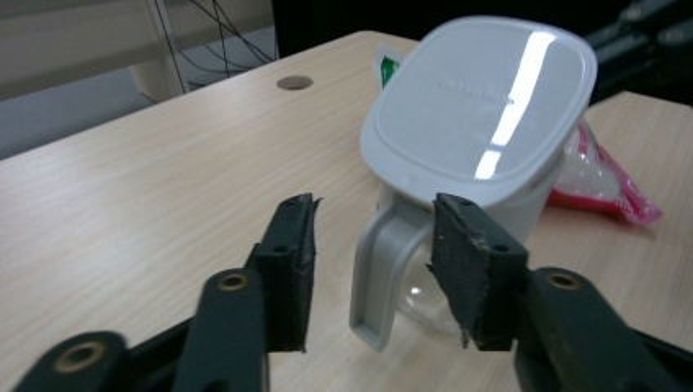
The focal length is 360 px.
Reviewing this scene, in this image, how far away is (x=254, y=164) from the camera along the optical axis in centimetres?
33.3

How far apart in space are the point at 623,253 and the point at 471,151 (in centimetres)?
19.3

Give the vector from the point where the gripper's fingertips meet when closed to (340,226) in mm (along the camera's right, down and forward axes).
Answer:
(-14, 15, 157)

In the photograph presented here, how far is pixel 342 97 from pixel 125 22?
135.8 centimetres

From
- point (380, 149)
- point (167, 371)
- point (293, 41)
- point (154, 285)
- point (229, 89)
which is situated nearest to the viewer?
point (167, 371)

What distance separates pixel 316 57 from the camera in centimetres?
55.4

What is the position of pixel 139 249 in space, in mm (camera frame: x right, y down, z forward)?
(-148, 38, 253)

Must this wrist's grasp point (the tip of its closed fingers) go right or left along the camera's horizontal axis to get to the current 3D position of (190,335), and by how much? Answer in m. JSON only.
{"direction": "left", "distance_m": 0.035}

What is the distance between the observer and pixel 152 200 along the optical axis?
29.5cm

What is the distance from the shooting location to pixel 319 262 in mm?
244

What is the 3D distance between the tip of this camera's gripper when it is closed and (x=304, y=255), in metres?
0.039

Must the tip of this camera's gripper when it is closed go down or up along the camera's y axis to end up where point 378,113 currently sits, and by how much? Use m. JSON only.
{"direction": "up", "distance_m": 0.045}

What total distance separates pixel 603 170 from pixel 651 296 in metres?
0.093

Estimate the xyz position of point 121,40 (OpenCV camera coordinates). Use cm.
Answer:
(-87.5, -60.9, 136.8)

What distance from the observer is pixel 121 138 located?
0.372m

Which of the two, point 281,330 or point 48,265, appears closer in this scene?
point 281,330

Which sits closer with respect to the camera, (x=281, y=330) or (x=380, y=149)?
(x=281, y=330)

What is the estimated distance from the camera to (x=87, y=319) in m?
0.211

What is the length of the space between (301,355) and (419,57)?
6.52 inches

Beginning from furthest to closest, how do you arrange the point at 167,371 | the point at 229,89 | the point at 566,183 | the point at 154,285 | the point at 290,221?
the point at 229,89 → the point at 566,183 → the point at 154,285 → the point at 290,221 → the point at 167,371

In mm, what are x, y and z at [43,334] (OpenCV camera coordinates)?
(-175, 80, 204)

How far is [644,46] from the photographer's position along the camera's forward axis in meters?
0.142

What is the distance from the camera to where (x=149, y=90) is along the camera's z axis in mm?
1810

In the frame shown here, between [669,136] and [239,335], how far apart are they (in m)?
0.485

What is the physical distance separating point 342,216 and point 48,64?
1504 millimetres

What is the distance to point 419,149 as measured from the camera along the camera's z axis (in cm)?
14.5

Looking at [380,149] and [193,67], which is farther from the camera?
[193,67]
